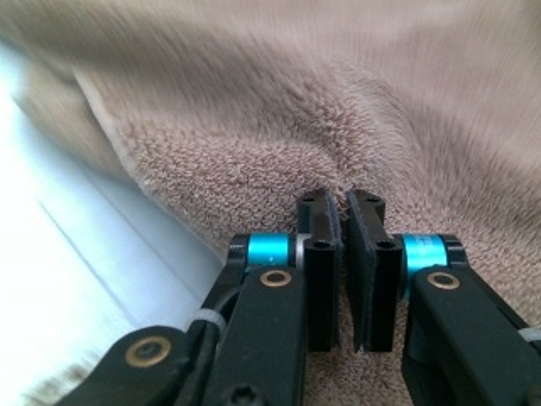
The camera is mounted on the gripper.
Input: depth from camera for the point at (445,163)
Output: That's 15.1 centimetres.
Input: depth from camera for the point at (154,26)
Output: That's 13.7 centimetres.
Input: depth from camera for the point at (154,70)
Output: That's 14.4 centimetres.
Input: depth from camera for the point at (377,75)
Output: That's 17.3 centimetres.
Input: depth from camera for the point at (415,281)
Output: That's 6.9 centimetres.
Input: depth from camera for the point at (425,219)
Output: That's 13.1 centimetres.
